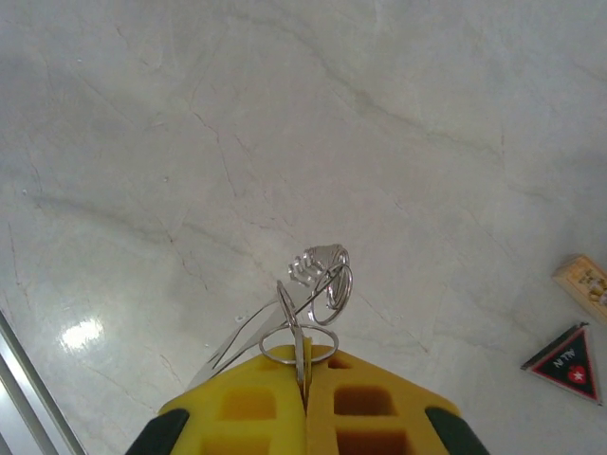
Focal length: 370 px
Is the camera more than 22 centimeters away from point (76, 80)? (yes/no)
yes

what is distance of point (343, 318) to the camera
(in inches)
12.5 inches

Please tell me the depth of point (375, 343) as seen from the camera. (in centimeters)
31.5 centimeters

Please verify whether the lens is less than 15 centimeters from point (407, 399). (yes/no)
yes

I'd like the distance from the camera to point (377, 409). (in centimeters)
7.2 centimeters

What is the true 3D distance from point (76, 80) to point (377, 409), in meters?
0.379 meters

